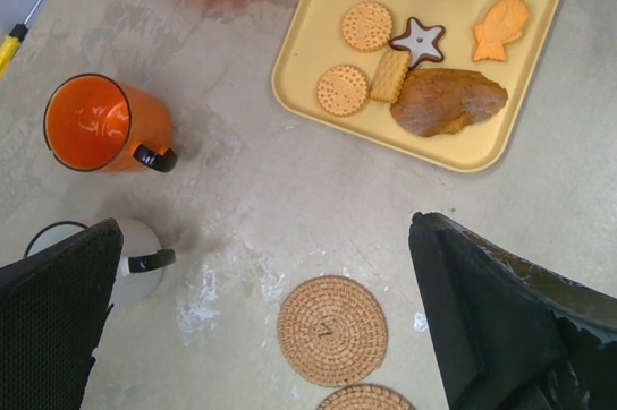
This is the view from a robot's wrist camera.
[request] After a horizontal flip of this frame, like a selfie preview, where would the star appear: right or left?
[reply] left
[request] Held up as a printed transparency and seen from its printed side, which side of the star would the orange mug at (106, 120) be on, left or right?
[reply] left
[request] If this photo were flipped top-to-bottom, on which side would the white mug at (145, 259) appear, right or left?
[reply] left
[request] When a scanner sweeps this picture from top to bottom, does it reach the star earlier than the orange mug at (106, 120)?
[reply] yes
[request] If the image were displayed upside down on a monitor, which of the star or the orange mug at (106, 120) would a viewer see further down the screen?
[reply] the star
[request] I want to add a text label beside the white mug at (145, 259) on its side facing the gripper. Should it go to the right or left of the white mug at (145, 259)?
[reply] right
